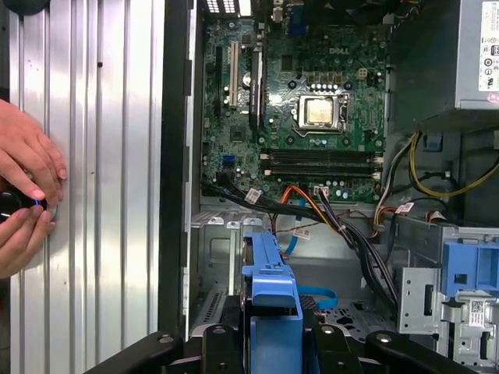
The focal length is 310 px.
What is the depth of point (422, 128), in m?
0.378
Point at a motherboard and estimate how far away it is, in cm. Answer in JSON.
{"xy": [295, 93], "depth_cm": 42.3}
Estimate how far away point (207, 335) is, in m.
0.108
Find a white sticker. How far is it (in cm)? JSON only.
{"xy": [491, 83], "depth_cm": 27.2}
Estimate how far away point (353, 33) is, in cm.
41.8
